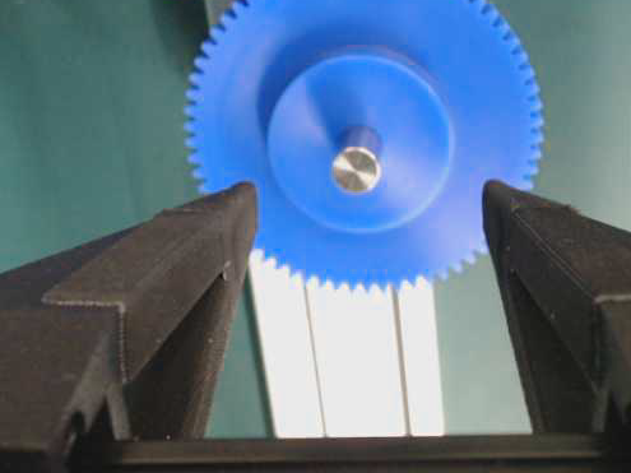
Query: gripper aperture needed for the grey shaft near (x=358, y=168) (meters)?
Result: about 0.011 m
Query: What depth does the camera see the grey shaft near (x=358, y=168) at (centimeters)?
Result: about 20.7 cm
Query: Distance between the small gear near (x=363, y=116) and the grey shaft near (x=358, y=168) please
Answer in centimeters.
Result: about 2.1 cm
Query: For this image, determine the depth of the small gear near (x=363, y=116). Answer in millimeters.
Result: about 222 mm
